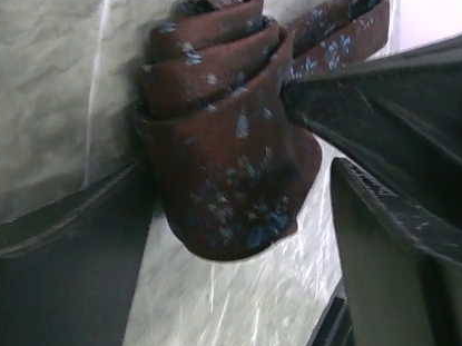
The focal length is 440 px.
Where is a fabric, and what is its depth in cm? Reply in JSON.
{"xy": [235, 168], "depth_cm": 12.6}
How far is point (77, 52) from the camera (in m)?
0.123
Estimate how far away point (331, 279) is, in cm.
35.9
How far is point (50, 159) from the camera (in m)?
0.119
